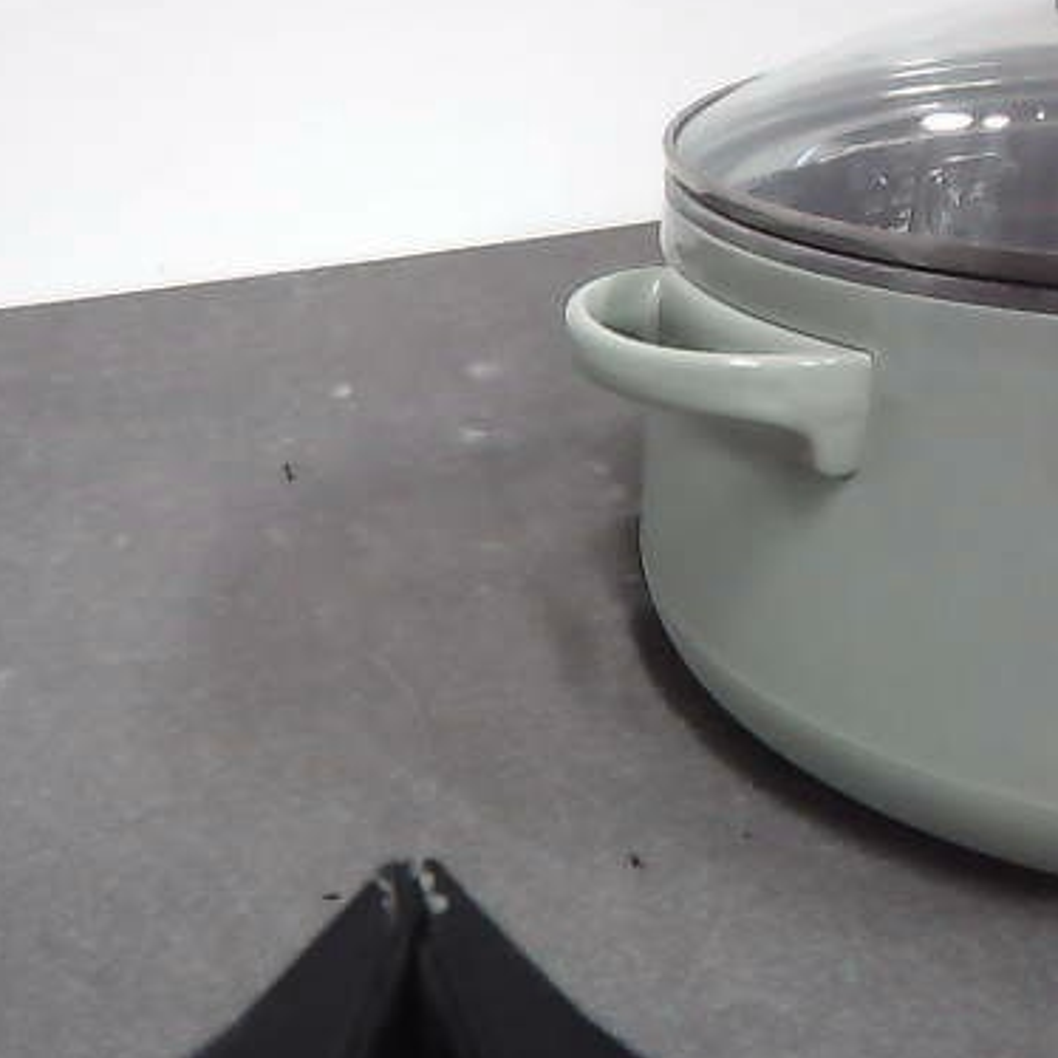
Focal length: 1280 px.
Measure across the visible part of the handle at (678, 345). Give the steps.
True size: about 6.6 cm
Opposite edges: (570, 302), (865, 419)
Size in pixels = sqrt((865 - 570)^2 + (419 - 302)^2) = 317 px
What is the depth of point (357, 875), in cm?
31.4
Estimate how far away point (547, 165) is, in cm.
76.4
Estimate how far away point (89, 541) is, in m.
0.483
